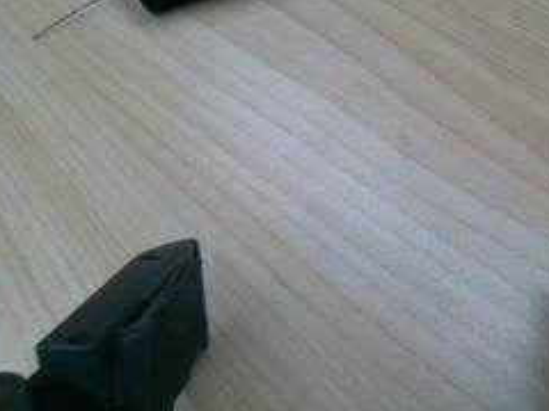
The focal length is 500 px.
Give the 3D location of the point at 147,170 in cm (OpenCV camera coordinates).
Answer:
(-3.1, -0.9, 13.0)

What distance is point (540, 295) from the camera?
0.324ft

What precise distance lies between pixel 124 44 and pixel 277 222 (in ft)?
0.26

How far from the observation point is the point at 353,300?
10.5 centimetres

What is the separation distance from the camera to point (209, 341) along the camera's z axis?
104 millimetres

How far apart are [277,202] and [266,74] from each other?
43 millimetres

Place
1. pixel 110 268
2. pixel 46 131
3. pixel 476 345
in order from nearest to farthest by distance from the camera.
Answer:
pixel 476 345 < pixel 110 268 < pixel 46 131

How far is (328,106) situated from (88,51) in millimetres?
73

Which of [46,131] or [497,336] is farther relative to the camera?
[46,131]

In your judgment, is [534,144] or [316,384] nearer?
[316,384]

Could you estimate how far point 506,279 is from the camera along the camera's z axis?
10.2cm

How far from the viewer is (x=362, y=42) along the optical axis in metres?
0.15

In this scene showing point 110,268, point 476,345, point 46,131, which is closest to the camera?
point 476,345

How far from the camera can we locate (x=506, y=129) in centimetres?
12.3

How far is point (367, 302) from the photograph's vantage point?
10.4 cm

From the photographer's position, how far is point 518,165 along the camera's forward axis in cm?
11.7

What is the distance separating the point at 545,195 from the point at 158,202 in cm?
9.3

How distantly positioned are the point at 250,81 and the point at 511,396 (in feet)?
0.34

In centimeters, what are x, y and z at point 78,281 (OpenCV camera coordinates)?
(-4.2, 1.7, 11.6)

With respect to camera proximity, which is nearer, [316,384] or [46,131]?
[316,384]

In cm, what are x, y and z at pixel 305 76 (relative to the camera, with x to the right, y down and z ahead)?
(0.9, -3.6, 14.1)

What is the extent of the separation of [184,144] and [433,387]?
0.277ft

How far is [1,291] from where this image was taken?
0.384 ft
